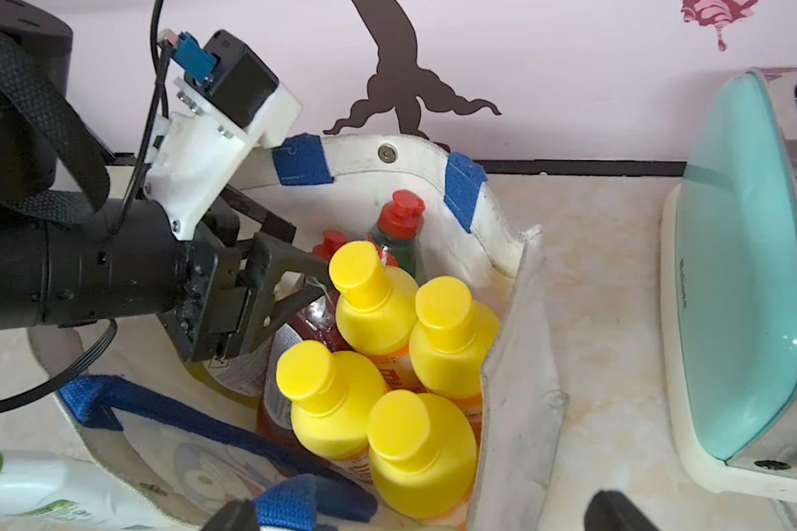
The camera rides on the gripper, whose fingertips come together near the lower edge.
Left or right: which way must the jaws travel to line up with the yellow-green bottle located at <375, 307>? The answer is left.
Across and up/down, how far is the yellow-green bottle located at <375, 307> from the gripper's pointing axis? Go 2.9 centimeters to the left and 4.4 centimeters down.
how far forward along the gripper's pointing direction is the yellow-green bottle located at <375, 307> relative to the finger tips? Around 15.4 centimeters to go.
